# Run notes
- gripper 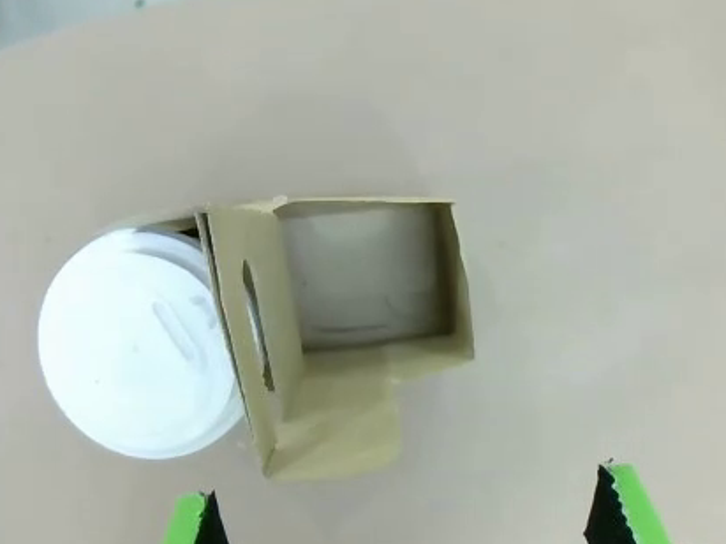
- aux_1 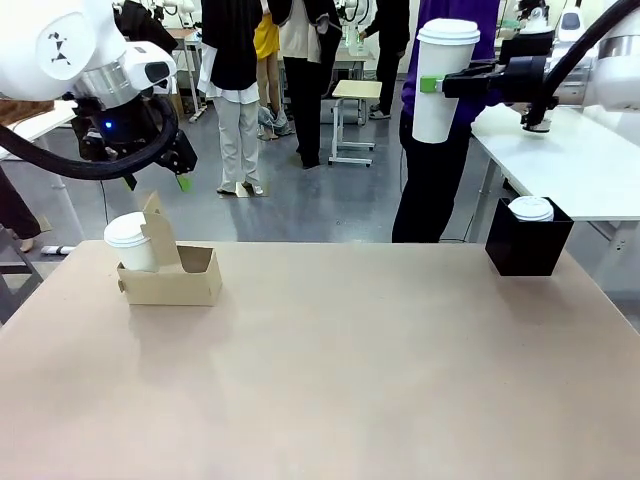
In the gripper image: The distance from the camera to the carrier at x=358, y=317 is 41 centimeters.
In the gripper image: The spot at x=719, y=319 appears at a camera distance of 40 centimeters.
